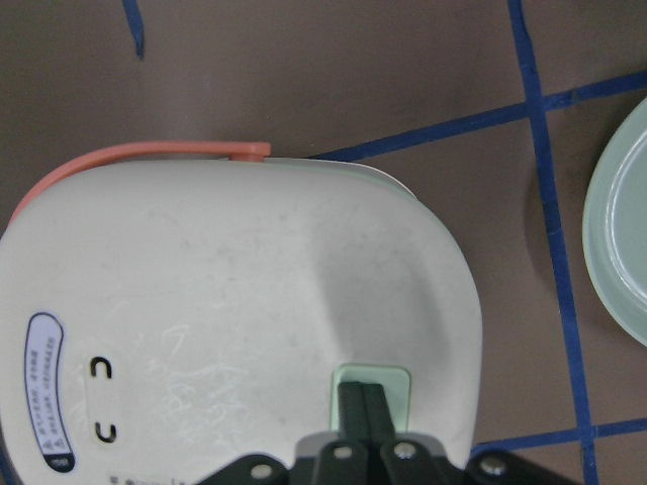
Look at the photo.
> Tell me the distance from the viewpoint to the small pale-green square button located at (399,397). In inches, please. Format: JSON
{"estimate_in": 6.1}
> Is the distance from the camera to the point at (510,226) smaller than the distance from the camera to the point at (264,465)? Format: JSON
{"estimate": false}
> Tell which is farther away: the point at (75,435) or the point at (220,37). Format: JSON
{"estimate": "point at (220,37)"}
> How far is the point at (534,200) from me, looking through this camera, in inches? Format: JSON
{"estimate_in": 12.4}
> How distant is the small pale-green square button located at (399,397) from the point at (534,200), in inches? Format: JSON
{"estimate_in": 8.3}
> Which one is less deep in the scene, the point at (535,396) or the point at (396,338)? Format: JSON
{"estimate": "point at (396,338)"}
